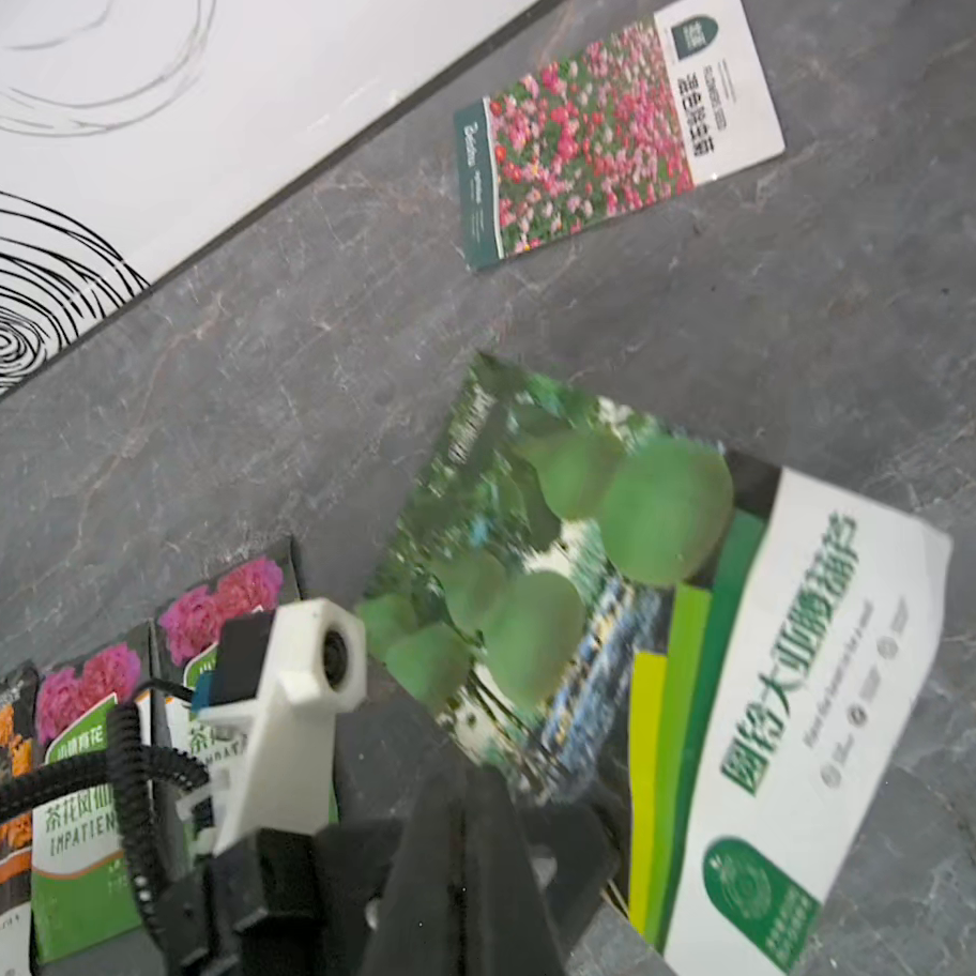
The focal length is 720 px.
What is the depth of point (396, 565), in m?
0.279
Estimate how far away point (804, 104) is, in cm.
34.6
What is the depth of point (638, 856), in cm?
18.7
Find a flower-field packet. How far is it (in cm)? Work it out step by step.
Pixel: (643, 117)
Endpoints: (457, 182), (760, 63)
Span in pixels = √((760 - 457)² + (182 - 63)²) = 326 px
Physical span ≈ 17.5 cm
Distance from the camera = focal length · physical span / span in pixels = 720 · 17.5 / 326 = 38.7 cm
